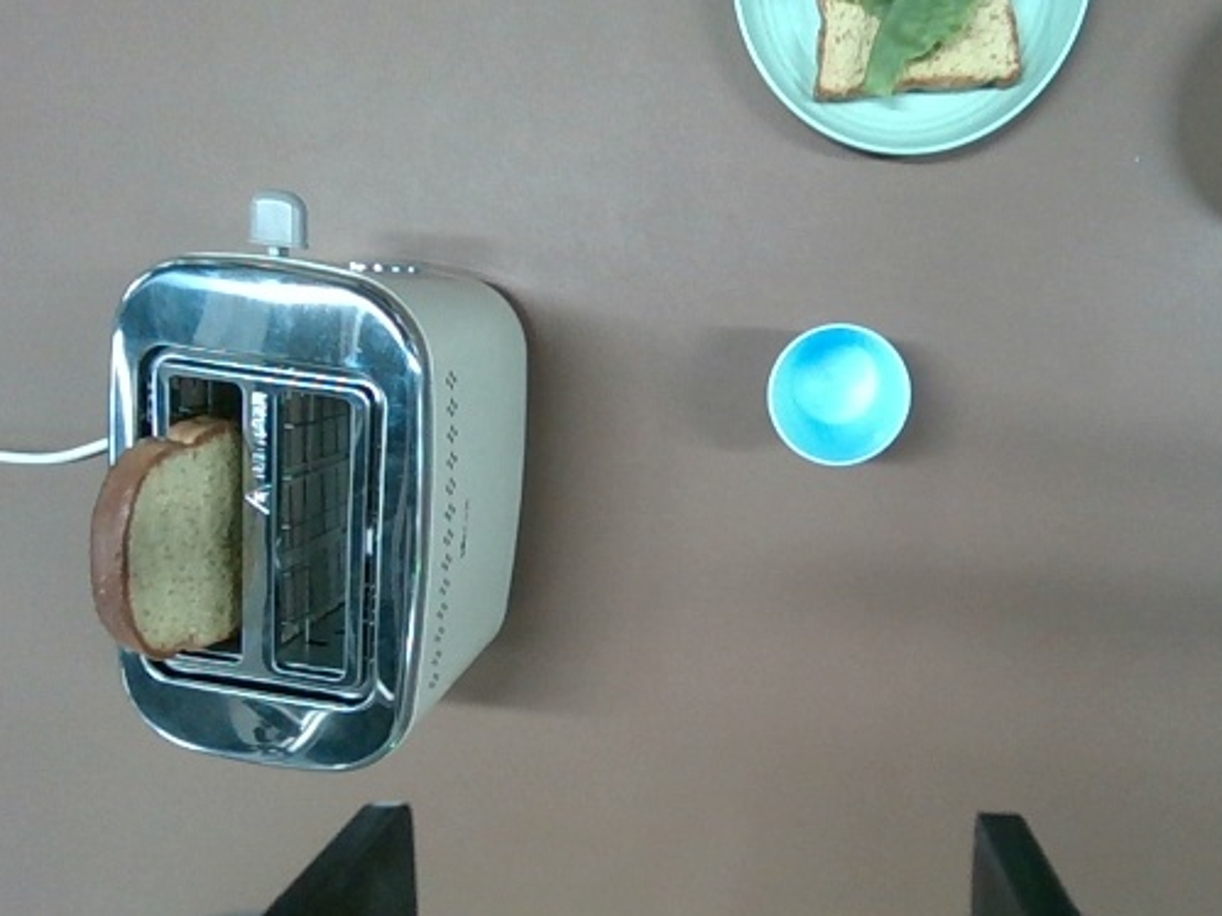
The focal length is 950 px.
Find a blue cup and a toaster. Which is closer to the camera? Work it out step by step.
Blue cup: pixel (841, 383), depth ≈ 57.2 cm
Toaster: pixel (368, 378), depth ≈ 42.7 cm
Compare the depths: 42.7 < 57.2
Closer: toaster
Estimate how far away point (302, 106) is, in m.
0.576
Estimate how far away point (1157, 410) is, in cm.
58.8
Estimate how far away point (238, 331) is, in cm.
42.6
